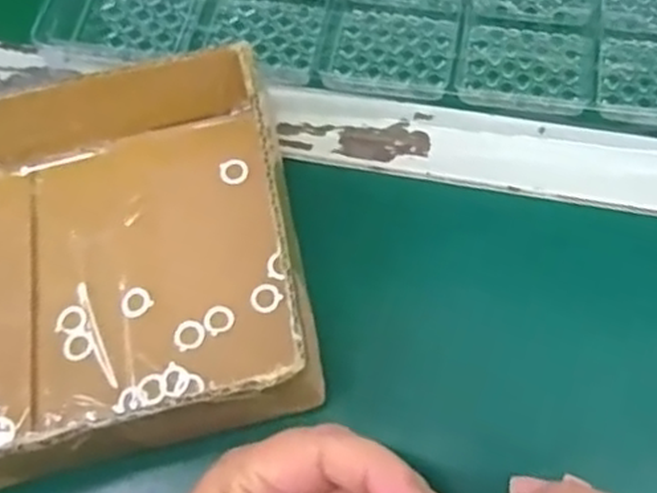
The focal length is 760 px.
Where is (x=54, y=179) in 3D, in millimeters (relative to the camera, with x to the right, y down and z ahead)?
(-132, -35, 397)

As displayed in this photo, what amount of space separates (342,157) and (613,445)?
183mm

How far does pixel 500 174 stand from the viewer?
365mm

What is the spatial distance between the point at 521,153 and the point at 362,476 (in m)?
0.194

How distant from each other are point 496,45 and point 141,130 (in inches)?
7.39

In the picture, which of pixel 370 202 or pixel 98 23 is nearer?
pixel 370 202

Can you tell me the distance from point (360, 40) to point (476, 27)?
0.063 metres

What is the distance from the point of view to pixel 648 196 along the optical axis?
34.6 centimetres

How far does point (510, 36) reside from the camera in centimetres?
38.9

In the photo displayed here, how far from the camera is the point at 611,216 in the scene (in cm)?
34.9

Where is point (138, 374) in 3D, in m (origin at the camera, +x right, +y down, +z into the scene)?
(-0.079, 0.052, 0.352)

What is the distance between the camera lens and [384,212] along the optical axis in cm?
36.8

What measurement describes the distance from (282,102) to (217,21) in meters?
0.066

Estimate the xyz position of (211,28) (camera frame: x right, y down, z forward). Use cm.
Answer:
(-6.3, -12.0, 41.6)

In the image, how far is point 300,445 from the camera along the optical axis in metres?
0.247

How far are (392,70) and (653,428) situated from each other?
21.3 cm

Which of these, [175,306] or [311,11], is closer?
[175,306]

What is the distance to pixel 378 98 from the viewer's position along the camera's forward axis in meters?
0.389

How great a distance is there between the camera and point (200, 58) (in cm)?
35.1

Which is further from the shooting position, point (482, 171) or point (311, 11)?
point (311, 11)

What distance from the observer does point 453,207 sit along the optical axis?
365mm
